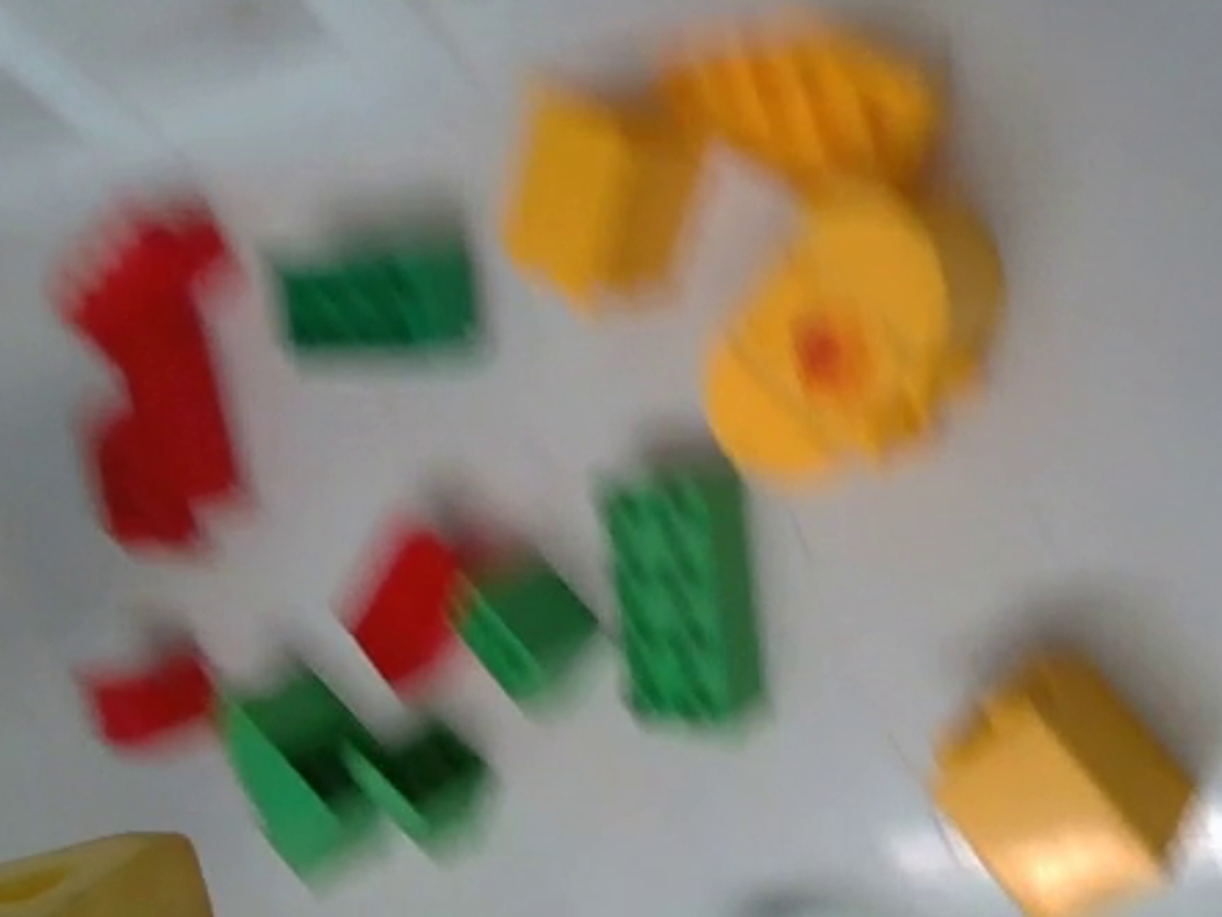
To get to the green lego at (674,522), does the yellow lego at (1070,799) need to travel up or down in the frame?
up
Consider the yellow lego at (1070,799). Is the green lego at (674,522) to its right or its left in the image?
left
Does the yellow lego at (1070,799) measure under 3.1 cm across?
no
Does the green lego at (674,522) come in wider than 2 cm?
yes
